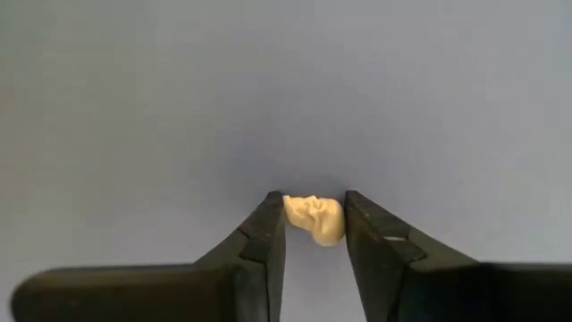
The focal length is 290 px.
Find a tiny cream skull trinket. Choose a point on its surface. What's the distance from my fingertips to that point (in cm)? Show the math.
Where the fingertips would meet: pixel (312, 211), depth ~ 10.9 cm
Tiny cream skull trinket: pixel (316, 217), depth ~ 10.2 cm
Ahead = object depth - fingertip depth = 10.2 - 10.9 = -0.7 cm
Right of the fingertips ~ 0.1 cm
Down from the fingertips ~ 0.1 cm
Distance = sqrt(ahead**2 + right**2 + down**2) = sqrt((-0.7)**2 + 0.1**2 + 0.1**2) = 0.7 cm
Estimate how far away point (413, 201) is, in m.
0.11
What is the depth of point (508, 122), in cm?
10.3
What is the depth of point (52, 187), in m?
0.10
